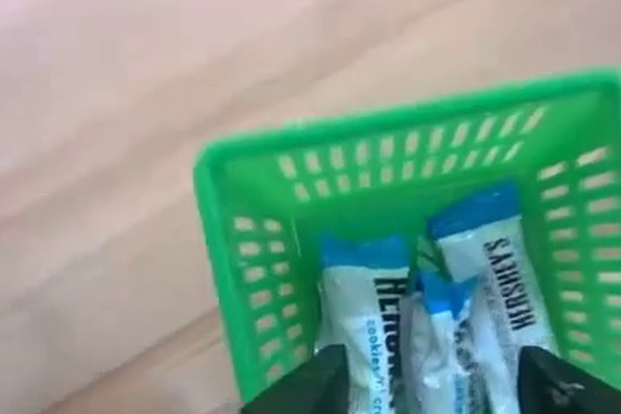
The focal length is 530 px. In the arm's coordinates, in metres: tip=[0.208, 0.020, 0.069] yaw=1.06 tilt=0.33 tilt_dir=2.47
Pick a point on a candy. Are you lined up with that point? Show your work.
Candy: at (427, 367)
Going straight down, the gripper lands at: (413, 338)
Offset right in the image ≈ 0.004 m
Offset up in the image ≈ -0.009 m
Image right, in the arm's axes = (cos(yaw), sin(yaw)) = (cos(1.06), sin(1.06)) = (0.489, 0.872)
Image up, in the arm's axes = (-sin(yaw), cos(yaw)) = (-0.872, 0.489)
Move = offset right × image right + offset up × image up = 0.004 × (0.489, 0.872) + (-0.009) × (-0.872, 0.489) = (0.010, -0.001) m
Goal = tip + move = (0.208, 0.020) + (0.010, -0.001) = (0.218, 0.019) m
Length of the move = √(0.010² + (-0.001)²) = 0.010 m
Lined up (within 0.02 m)? 0.010 < 0.02, so yes
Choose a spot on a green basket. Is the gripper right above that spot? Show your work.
Green basket: at (615, 278)
Going straight down, the gripper lands at: (413, 338)
Offset right in the image ≈ 0.060 m
Offset up in the image ≈ 0.019 m
Image right, in the arm's axes = (cos(yaw), sin(yaw)) = (cos(1.06), sin(1.06)) = (0.489, 0.872)
Image up, in the arm's axes = (-sin(yaw), cos(yaw)) = (-0.872, 0.489)
Move = offset right × image right + offset up × image up = 0.060 × (0.489, 0.872) + 0.019 × (-0.872, 0.489) = (0.013, 0.062) m
Goal = tip + move = (0.208, 0.020) + (0.013, 0.062) = (0.221, 0.082) m
Length of the move = √(0.013² + 0.062²) = 0.063 m
Lined up (within 0.02 m)? 0.063 ≥ 0.02, so no
